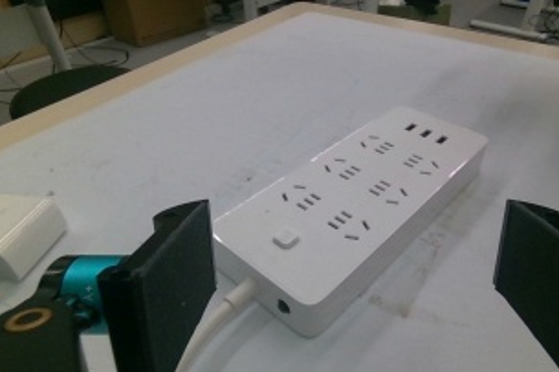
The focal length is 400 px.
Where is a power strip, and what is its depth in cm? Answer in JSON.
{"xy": [316, 233], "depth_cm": 23.2}
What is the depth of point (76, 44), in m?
2.27
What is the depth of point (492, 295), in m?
0.24
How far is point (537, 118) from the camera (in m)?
0.40
